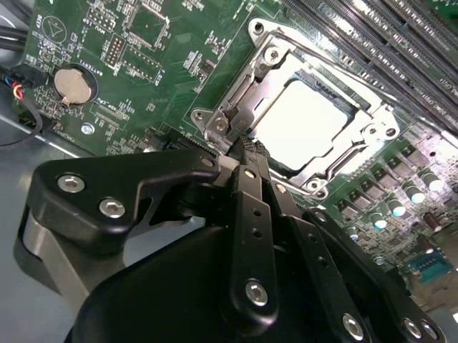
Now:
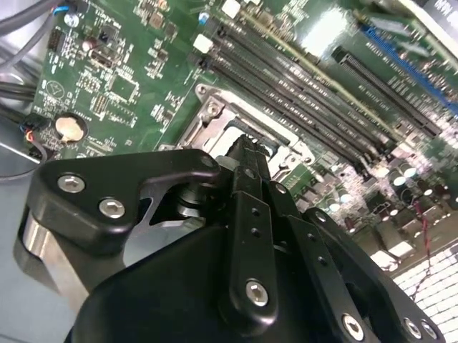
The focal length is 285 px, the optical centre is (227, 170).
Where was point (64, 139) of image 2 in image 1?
[65, 101]
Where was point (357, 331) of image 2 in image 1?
on the gripper
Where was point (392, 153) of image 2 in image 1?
out of view
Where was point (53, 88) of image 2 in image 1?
[51, 28]
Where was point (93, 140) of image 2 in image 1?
[104, 104]
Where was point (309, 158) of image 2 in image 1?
[393, 130]
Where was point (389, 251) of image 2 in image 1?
out of view
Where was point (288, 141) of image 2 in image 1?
[368, 106]
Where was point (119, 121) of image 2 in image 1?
[140, 76]
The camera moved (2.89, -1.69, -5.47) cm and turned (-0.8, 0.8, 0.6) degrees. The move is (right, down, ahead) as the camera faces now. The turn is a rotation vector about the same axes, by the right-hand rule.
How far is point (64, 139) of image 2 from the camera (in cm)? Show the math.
Match in image 1: (65, 101)
Lens distortion: small
Without the rotation = (65, 101) rotated by (0.8, -0.8, -0.6) degrees = (58, 98)
Shift in y = 98 - 139 = -41 px
Pixels from centre = 98 - 170 = -72 px
Depth = (focal length × move down - pixels from centre × move ahead) / shift = (285 × (-1.69) - (-72) × (-5.47)) / (-41) = (-481.65 - 393.84) / (-41) = -875.49 / (-41) = 21.4 cm
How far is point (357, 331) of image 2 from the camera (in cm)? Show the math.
Match in image 1: it moves with the camera, so can't triangulate
Depth by eye ≈ 6.3 cm
